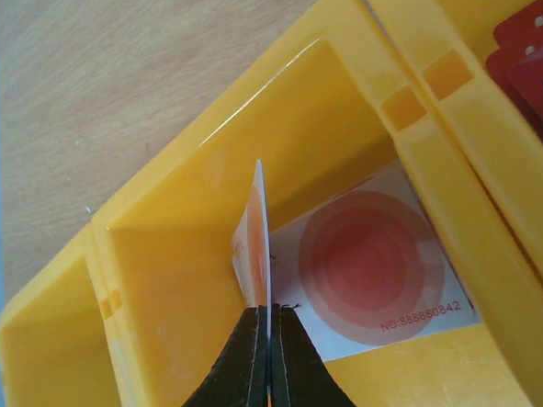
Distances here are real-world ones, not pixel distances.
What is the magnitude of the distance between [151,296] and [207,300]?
25 mm

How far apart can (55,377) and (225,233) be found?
0.13 metres

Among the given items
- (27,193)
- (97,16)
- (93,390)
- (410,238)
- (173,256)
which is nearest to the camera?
(410,238)

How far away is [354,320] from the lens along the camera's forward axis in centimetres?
12.8

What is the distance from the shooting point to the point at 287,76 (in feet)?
0.29

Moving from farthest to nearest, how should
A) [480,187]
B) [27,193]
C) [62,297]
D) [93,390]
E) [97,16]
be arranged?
[27,193], [97,16], [93,390], [62,297], [480,187]

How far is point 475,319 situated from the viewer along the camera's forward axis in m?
0.11

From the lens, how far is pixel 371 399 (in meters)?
0.15

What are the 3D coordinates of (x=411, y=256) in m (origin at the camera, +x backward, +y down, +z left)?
(-0.117, 0.017, -0.045)

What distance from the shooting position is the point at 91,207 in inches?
11.39

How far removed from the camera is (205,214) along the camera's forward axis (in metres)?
0.14

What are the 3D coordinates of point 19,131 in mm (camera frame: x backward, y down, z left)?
(-384, -78, 273)

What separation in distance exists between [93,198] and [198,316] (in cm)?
19.5

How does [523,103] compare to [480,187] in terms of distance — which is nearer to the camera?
[480,187]

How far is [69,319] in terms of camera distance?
0.20 meters

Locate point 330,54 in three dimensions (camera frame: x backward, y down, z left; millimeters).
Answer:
(-84, -35, -14)

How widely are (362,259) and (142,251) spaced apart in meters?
0.08

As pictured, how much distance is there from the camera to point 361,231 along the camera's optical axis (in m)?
0.13

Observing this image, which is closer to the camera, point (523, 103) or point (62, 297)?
point (523, 103)

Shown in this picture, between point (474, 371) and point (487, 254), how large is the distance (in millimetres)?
89

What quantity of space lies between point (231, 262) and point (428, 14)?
12.3 centimetres

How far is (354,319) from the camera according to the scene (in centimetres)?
12.8

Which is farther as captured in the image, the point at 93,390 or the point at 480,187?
the point at 93,390
